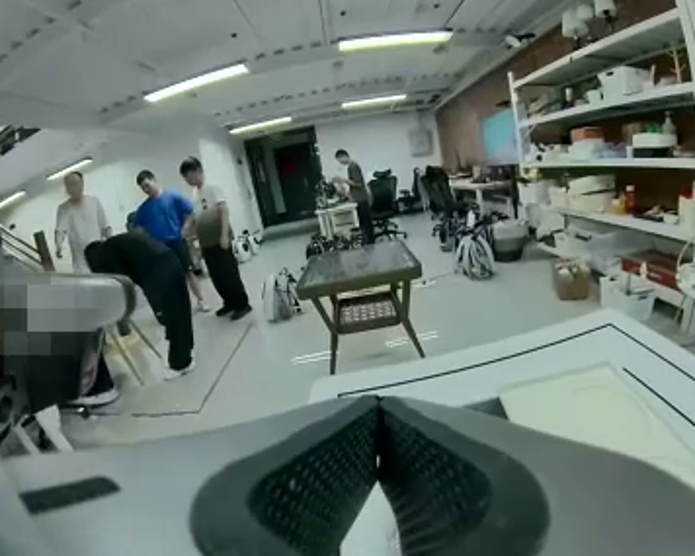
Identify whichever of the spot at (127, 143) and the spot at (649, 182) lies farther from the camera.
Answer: spot at (127, 143)
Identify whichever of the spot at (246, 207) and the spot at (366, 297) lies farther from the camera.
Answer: spot at (246, 207)
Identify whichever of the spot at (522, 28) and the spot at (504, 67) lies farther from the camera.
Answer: spot at (504, 67)
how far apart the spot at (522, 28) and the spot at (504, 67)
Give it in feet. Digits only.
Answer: 2.1
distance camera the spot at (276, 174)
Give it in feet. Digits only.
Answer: 17.5
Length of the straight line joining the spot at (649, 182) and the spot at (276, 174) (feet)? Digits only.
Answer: 17.9
